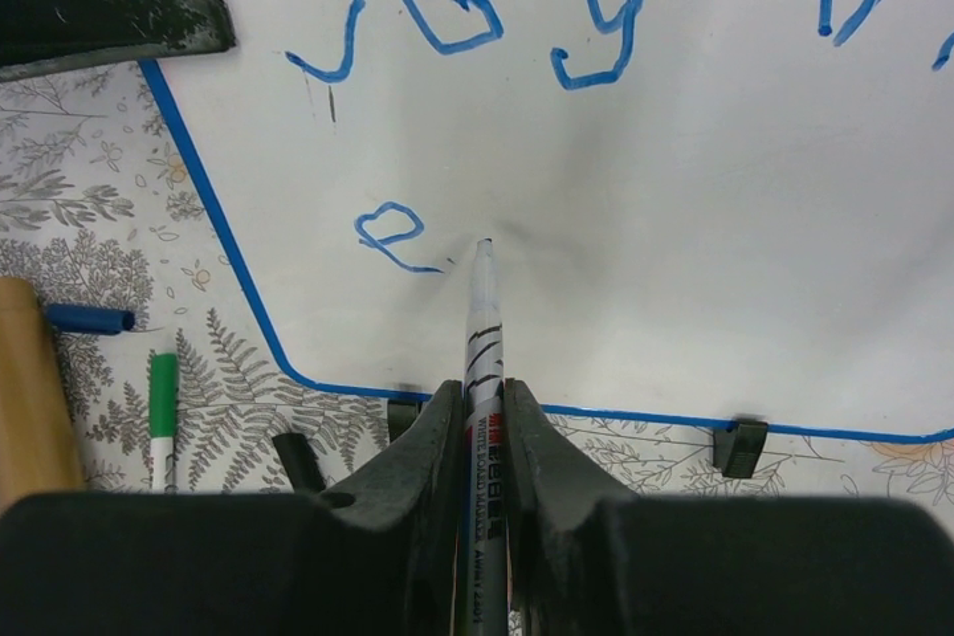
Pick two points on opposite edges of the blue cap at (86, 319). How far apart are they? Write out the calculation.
Physical size ≈ 4.5 cm
Edge pixels: (46, 316), (134, 324)
Size in pixels = √((134 - 46)² + (324 - 316)²) = 88 px
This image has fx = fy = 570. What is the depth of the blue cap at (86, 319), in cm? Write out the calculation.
Distance from the camera = focal length · physical size / size in pixels = 570 · 4.5 / 88 = 29.1 cm
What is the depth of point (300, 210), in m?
0.192
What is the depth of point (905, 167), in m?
0.156
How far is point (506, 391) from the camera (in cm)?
13.5
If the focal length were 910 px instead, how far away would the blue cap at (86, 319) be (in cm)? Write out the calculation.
Distance from the camera = focal length · physical size / size in pixels = 910 · 4.5 / 88 = 46.5 cm
